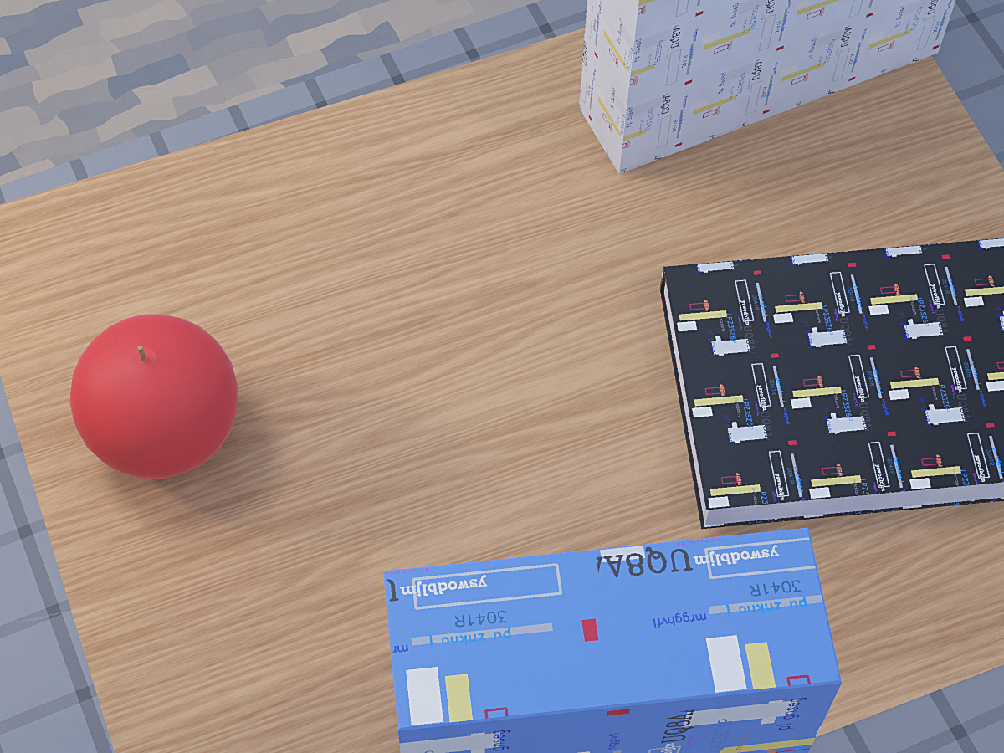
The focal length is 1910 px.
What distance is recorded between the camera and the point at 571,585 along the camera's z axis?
69.8cm

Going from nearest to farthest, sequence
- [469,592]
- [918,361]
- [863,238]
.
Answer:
[469,592], [918,361], [863,238]

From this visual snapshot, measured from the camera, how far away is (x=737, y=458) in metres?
0.957

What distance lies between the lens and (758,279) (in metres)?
1.009

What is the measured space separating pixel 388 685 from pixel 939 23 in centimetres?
49.2

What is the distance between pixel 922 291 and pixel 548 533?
23.8 cm

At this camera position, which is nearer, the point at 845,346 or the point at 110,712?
the point at 110,712

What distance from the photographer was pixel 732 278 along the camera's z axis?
1.009 m

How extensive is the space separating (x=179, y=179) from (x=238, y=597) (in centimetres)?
25.6

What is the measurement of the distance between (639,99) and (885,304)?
0.555 feet

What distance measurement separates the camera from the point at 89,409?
92.1 cm

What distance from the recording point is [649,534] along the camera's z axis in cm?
96.1

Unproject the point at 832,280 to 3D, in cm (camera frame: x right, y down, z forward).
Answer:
(17.5, -5.1, 100.9)

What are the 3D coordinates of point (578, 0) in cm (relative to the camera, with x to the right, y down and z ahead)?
(4.5, -22.3, 113.1)

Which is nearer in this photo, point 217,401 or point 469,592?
point 469,592

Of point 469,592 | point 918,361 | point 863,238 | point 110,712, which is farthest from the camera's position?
point 863,238

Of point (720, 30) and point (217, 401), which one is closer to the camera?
point (217, 401)

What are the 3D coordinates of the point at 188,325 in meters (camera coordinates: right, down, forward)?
(-0.155, -0.025, 0.943)

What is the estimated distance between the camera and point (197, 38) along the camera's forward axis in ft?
6.599

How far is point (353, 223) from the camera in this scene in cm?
105.1

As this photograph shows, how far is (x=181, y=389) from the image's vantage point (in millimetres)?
918

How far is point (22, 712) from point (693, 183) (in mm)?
457

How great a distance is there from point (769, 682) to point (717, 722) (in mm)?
34
